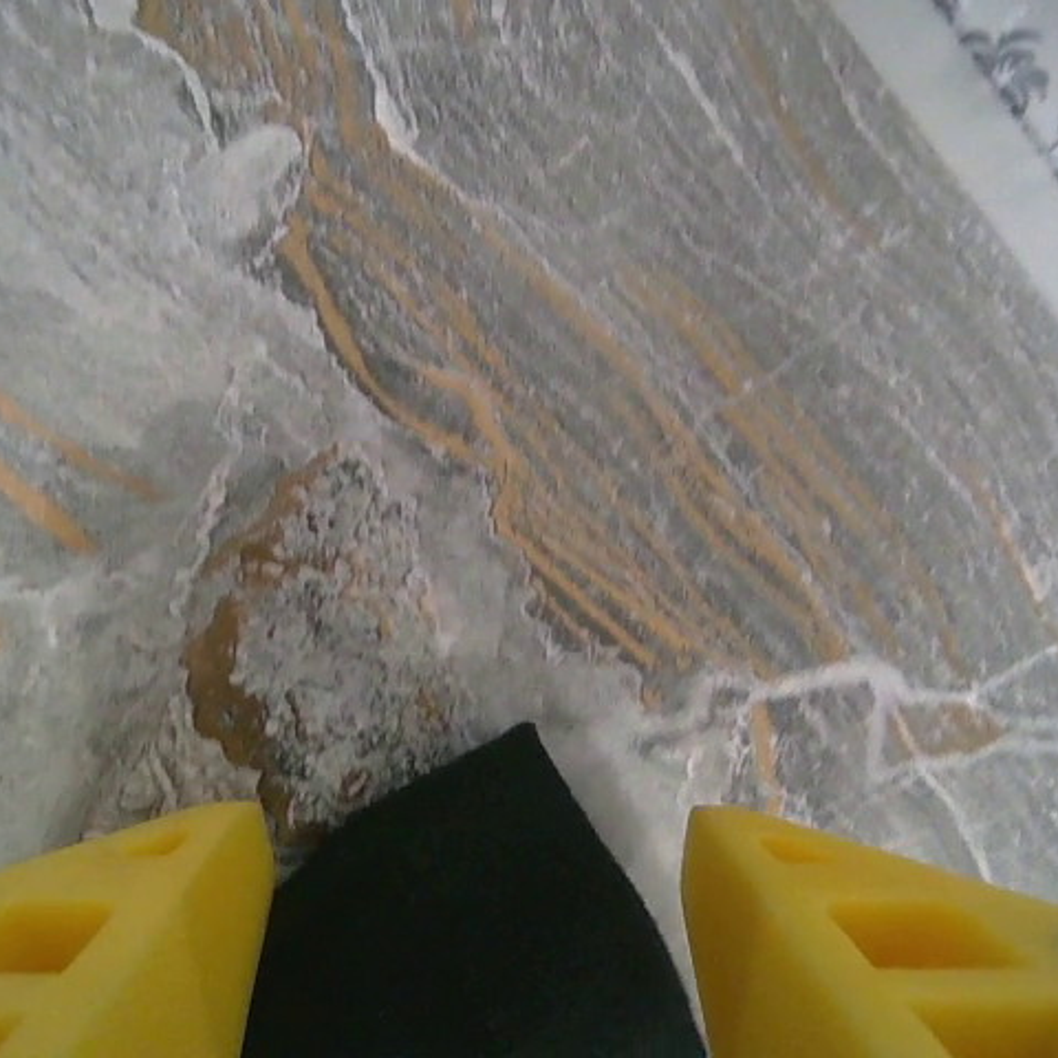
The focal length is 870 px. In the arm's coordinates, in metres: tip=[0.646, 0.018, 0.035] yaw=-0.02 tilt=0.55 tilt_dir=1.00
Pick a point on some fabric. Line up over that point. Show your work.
Fabric: pixel (466, 924)
Where the gripper would land: (459, 841)
Error right in the picture ≈ 0.000 m
Error up in the picture ≈ -0.009 m
Picture right, in the arm's axes = (cos(yaw), sin(yaw)) = (cos(-0.02), sin(-0.02)) = (1.000, -0.020)
Picture up, in the arm's axes = (-sin(yaw), cos(yaw)) = (0.020, 1.000)
Move = error right * picture right + error up * picture up = 0.000 * (1.000, -0.020) + (-0.009) * (0.020, 1.000) = (0.000, -0.009) m
New position = tip + move = (0.646, 0.018) + (0.000, -0.009) = (0.646, 0.009) m
Length of the move = sqrt(0.000^2 + (-0.009)^2) = 0.009 m
Lined up before moving (within 0.02 m)? 0.009 < 0.02, so yes
